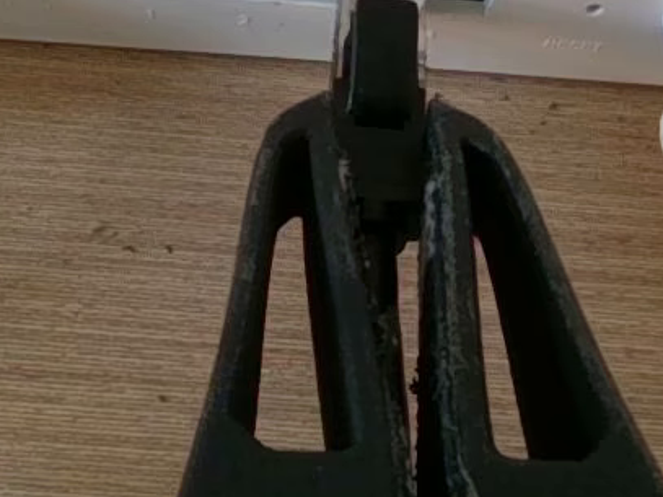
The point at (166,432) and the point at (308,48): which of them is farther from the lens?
the point at (308,48)
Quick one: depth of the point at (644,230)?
6.2 inches
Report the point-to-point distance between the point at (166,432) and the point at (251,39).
2.4 inches
